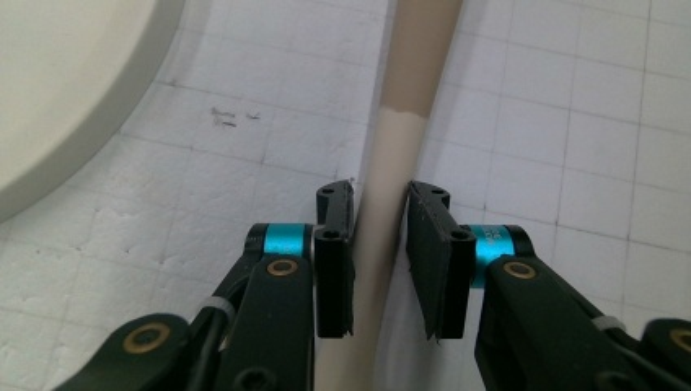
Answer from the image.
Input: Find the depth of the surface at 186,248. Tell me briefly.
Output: Maybe 0.109 m.
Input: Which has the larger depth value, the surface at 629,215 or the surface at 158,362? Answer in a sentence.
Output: That would be the surface at 629,215.
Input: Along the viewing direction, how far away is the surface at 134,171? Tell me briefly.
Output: About 0.111 m.
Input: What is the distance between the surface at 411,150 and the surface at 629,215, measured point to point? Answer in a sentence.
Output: I'd say 0.078 m.
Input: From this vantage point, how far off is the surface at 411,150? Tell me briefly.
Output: 0.099 m, roughly.
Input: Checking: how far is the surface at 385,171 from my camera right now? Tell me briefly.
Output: Close to 0.098 m.
